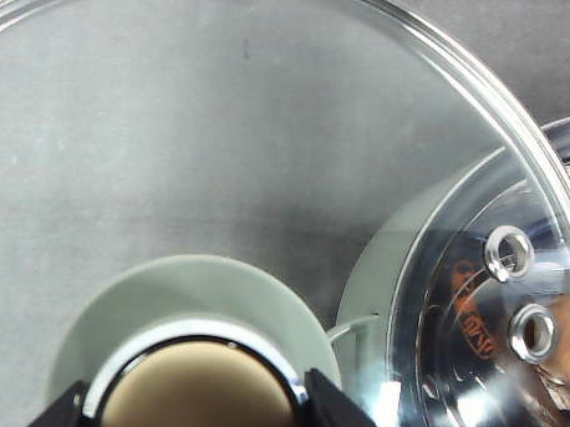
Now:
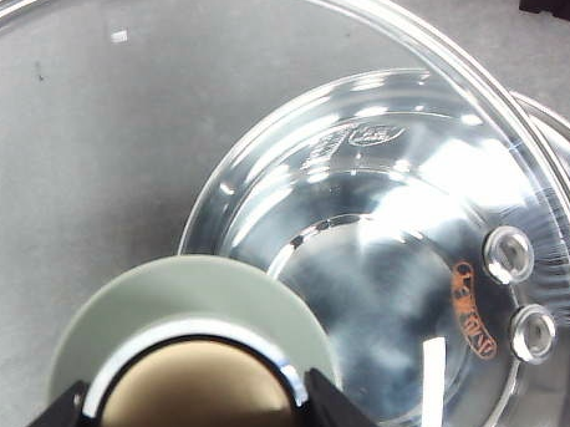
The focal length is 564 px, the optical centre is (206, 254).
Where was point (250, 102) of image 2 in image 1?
[457, 113]
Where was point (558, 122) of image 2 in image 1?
out of view
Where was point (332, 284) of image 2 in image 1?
hidden
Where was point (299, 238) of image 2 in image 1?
hidden
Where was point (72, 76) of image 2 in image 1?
[278, 59]
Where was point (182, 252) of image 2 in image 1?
[402, 256]
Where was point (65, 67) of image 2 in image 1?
[272, 49]
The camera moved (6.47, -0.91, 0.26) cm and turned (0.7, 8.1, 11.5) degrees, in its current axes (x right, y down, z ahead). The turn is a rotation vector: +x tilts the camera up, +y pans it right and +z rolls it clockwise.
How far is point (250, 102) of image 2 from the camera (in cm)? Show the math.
Same point in image 1: (457, 113)
Lens distortion: small
Corrected for the turn = (457, 113) rotated by (-0.7, -8.1, -11.5) degrees = (336, 90)
Shift in x = 336 - 250 = 86 px
Pixels from centre = 336 - 206 = 130 px
Depth = (focal length * move right - pixels from centre * move ahead) / shift = (564 * 6.47 - 130 * 0.26) / 86 = (3649.08 - 33.8) / 86 = 3615.28 / 86 = 42.0 cm
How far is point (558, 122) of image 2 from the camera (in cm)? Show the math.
Same point in image 1: out of view, so can't triangulate
Depth: about 30.6 cm
